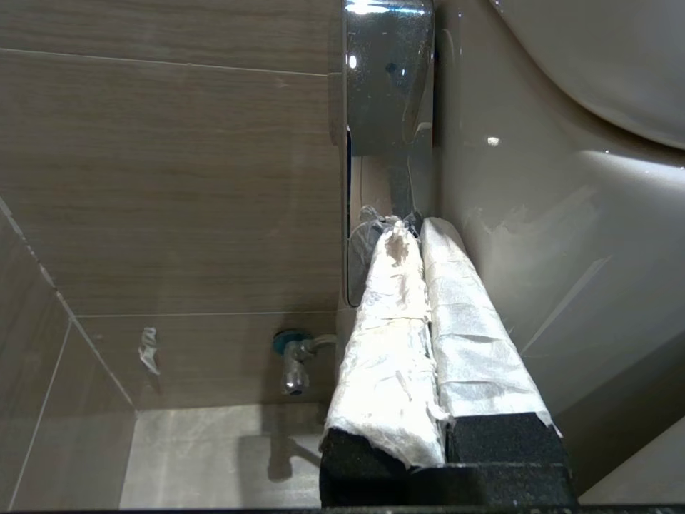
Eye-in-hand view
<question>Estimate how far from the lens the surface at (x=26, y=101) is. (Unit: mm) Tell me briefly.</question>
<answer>Roughly 333 mm from the viewpoint.</answer>
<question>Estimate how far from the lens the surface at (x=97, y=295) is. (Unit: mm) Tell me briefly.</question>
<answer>Roughly 494 mm from the viewpoint.</answer>
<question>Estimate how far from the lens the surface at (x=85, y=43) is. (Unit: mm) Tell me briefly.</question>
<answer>Roughly 306 mm from the viewpoint.</answer>
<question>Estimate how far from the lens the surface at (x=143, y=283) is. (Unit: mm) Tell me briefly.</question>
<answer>Roughly 484 mm from the viewpoint.</answer>
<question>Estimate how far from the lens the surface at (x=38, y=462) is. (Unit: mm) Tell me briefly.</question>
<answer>Roughly 470 mm from the viewpoint.</answer>
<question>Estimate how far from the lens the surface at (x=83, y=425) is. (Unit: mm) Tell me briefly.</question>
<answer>Roughly 574 mm from the viewpoint.</answer>
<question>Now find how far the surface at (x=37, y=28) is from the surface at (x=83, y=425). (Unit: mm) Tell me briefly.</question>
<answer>approx 458 mm</answer>
